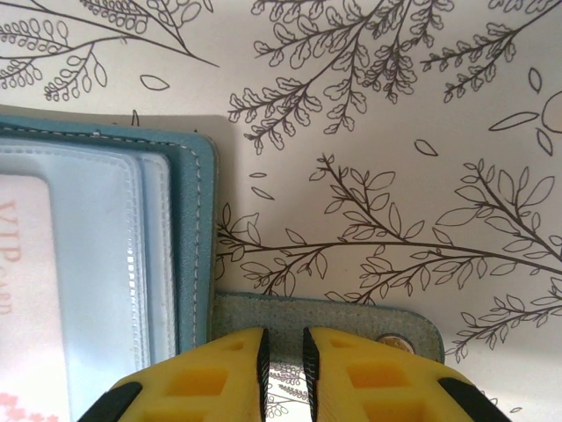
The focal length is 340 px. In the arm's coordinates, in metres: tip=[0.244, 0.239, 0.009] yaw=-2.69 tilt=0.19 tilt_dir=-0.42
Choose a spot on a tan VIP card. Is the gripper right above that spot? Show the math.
Tan VIP card: pixel (33, 393)
Spot straight below the gripper: (287, 341)
Error right in the image ≈ -0.077 m
Error up in the image ≈ -0.021 m
Image right, in the arm's axes = (cos(yaw), sin(yaw)) = (cos(-2.69), sin(-2.69)) = (-0.900, -0.436)
Image up, in the arm's axes = (-sin(yaw), cos(yaw)) = (0.436, -0.900)
Move = error right · image right + error up · image up = -0.077 · (-0.900, -0.436) + (-0.021) · (0.436, -0.900) = (0.060, 0.052) m
New position = tip + move = (0.244, 0.239) + (0.060, 0.052) = (0.304, 0.291) m
Distance to move = √(0.060² + 0.052²) = 0.079 m
Lined up (within 0.02 m)? 0.079 ≥ 0.02, so no
